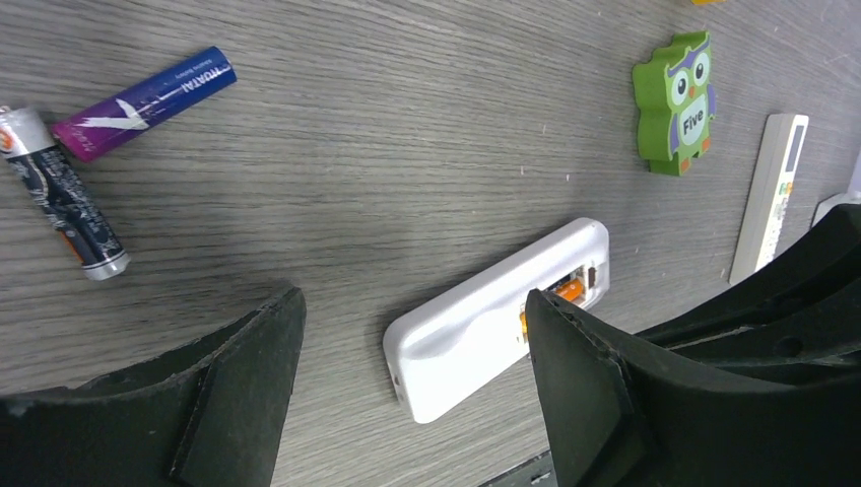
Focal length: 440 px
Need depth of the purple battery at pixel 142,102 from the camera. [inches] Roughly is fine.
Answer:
approximately 4 in
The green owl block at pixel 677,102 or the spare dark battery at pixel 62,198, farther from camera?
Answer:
the green owl block
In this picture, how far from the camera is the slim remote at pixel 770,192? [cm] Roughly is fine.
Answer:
approximately 36 cm
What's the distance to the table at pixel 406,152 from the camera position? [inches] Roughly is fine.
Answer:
approximately 6 in
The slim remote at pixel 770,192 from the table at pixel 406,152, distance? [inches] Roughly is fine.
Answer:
approximately 14 in
